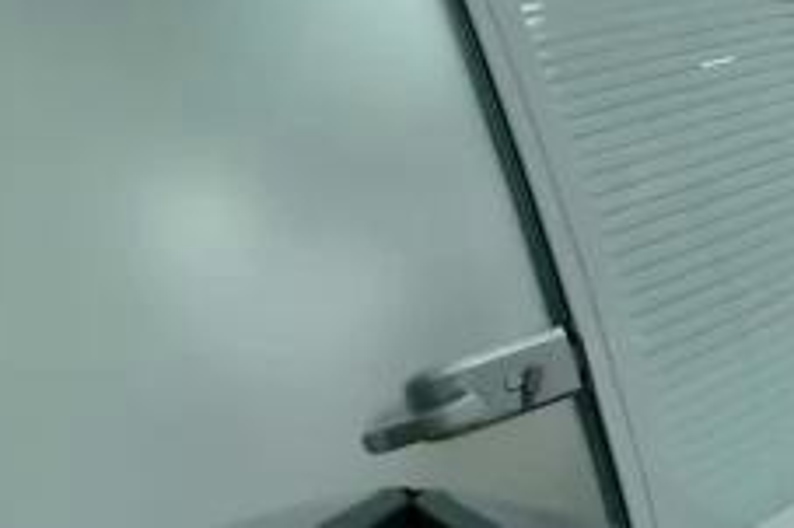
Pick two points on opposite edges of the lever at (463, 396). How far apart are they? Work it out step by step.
Real size ≈ 22.2 cm
Edges: (364, 431), (576, 358)
Apparent size = √((576 − 364)² + (431 − 358)²) = 224 px
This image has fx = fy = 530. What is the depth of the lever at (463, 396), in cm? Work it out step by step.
Depth = focal length × real size / apparent size = 530 × 22.2 / 224 = 52.5 cm
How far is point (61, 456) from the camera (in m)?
0.47
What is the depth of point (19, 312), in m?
0.49
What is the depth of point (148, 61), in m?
0.53
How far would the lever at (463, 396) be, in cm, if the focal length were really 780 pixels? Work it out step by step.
Depth = focal length × real size / apparent size = 780 × 22.2 / 224 = 77.3 cm
